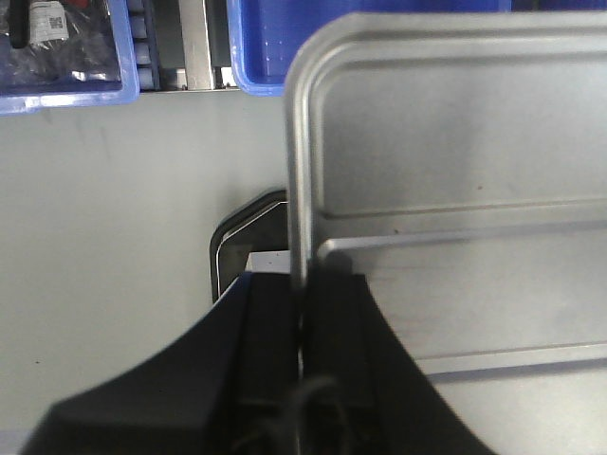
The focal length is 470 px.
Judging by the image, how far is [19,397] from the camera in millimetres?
1032

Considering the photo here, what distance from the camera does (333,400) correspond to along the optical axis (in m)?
0.075

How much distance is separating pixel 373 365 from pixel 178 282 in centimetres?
99.7

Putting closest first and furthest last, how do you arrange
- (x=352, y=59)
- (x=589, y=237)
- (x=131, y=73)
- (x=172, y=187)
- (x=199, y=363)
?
(x=199, y=363) < (x=352, y=59) < (x=589, y=237) < (x=131, y=73) < (x=172, y=187)

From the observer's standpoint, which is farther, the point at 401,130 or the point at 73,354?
the point at 73,354

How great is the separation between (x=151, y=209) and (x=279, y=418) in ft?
3.097

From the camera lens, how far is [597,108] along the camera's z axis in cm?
12.6

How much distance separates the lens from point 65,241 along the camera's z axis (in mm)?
973

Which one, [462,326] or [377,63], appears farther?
[462,326]

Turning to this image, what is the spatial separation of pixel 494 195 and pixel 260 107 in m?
0.927

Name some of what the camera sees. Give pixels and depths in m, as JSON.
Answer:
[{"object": "grey floor", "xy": [115, 209], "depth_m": 0.971}]

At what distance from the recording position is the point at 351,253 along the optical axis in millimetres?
129

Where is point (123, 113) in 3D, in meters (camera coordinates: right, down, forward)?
(-0.333, -0.185, 0.929)

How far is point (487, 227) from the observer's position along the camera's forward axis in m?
0.133

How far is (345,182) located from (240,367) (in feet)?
0.189

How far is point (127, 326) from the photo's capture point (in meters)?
1.029

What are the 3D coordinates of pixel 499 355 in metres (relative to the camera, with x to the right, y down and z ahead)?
(0.064, 0.047, 0.147)

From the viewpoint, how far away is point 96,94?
0.649 m
